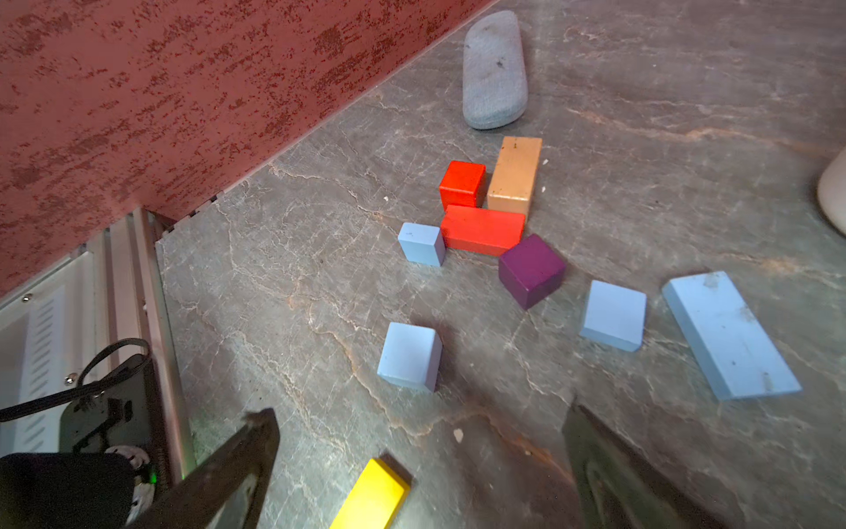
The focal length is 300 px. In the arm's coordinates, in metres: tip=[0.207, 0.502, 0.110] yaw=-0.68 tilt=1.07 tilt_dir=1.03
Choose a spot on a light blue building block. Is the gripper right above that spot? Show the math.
Light blue building block: pixel (615, 311)
Spot straight below the gripper: (459, 448)
Error right in the picture: about 0.097 m
Error up in the picture: about 0.063 m
Picture right, in the arm's axes = (cos(yaw), sin(yaw)) = (cos(-0.68), sin(-0.68)) = (0.778, -0.629)
Picture up, in the arm's axes = (-sin(yaw), cos(yaw)) = (0.629, 0.778)
Move = error right * picture right + error up * picture up = 0.097 * (0.778, -0.629) + 0.063 * (0.629, 0.778) = (0.115, -0.012) m
Target = tip + move = (0.207, 0.502) + (0.115, -0.012) = (0.322, 0.490) m
Length of the move = sqrt(0.115^2 + (-0.012)^2) = 0.116 m
Lined up (within 0.02 m)? 0.116 >= 0.02, so no
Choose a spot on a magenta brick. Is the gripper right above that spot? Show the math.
Magenta brick: pixel (533, 267)
Spot straight below the gripper: (459, 448)
Error right in the picture: about 0.055 m
Error up in the picture: about 0.087 m
Picture right, in the arm's axes = (cos(yaw), sin(yaw)) = (cos(-0.68), sin(-0.68)) = (0.778, -0.629)
Picture up, in the arm's axes = (-sin(yaw), cos(yaw)) = (0.629, 0.778)
Move = error right * picture right + error up * picture up = 0.055 * (0.778, -0.629) + 0.087 * (0.629, 0.778) = (0.098, 0.033) m
Target = tip + move = (0.207, 0.502) + (0.098, 0.033) = (0.305, 0.535) m
Length of the move = sqrt(0.098^2 + 0.033^2) = 0.103 m
Lined up (within 0.02 m)? 0.103 >= 0.02, so no
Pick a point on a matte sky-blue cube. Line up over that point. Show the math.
Matte sky-blue cube: pixel (421, 241)
Spot straight below the gripper: (459, 448)
Error right in the picture: about -0.015 m
Error up in the picture: about 0.115 m
Picture right, in the arm's axes = (cos(yaw), sin(yaw)) = (cos(-0.68), sin(-0.68)) = (0.778, -0.629)
Picture up, in the arm's axes = (-sin(yaw), cos(yaw)) = (0.629, 0.778)
Move = error right * picture right + error up * picture up = -0.015 * (0.778, -0.629) + 0.115 * (0.629, 0.778) = (0.061, 0.099) m
Target = tip + move = (0.207, 0.502) + (0.061, 0.099) = (0.268, 0.601) m
Length of the move = sqrt(0.061^2 + 0.099^2) = 0.116 m
Already lined up (within 0.02 m)? 0.116 >= 0.02, so no
